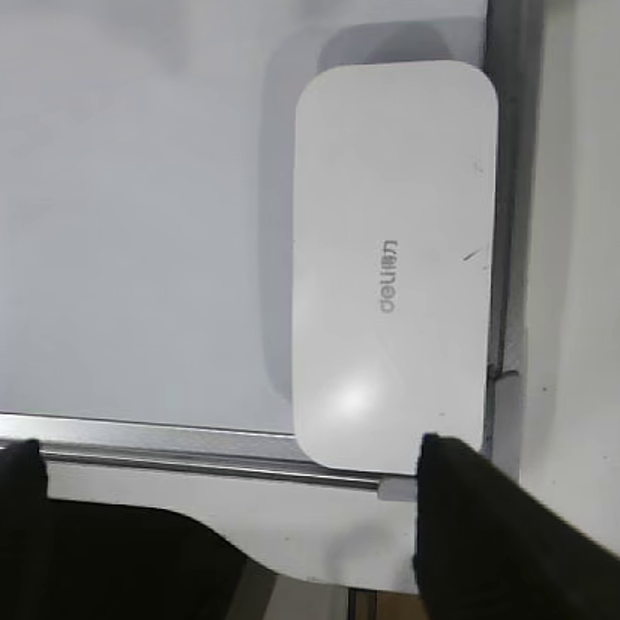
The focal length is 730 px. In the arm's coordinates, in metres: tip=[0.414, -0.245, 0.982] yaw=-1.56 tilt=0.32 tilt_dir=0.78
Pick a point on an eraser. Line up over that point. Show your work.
Eraser: at (394, 255)
Spot straight below the gripper: (305, 335)
Gap right in the image ≈ 0.027 m
Gap up in the image ≈ 0.027 m
Image right, in the arm's axes = (cos(yaw), sin(yaw)) = (cos(-1.56), sin(-1.56)) = (0.011, -1.000)
Image up, in the arm's axes = (-sin(yaw), cos(yaw)) = (1.000, 0.011)
Move = gap right * image right + gap up * image up = 0.027 * (0.011, -1.000) + 0.027 * (1.000, 0.011) = (0.027, -0.027) m
Target = tip + move = (0.414, -0.245) + (0.027, -0.027) = (0.441, -0.272) m
Distance to move = sqrt(0.027^2 + (-0.027)^2) = 0.038 m
Lined up already (within 0.02 m)? 0.038 >= 0.02, so no
